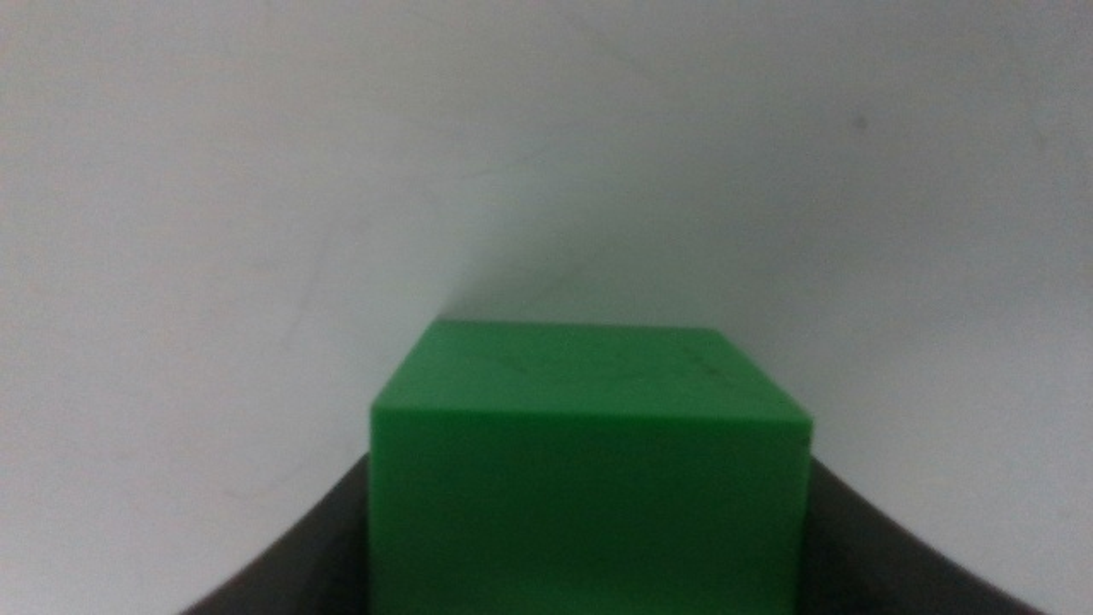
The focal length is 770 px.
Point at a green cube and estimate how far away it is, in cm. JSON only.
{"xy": [590, 477], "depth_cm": 9.5}
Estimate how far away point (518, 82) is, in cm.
13.0
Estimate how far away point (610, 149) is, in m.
0.132
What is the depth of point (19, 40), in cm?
12.4
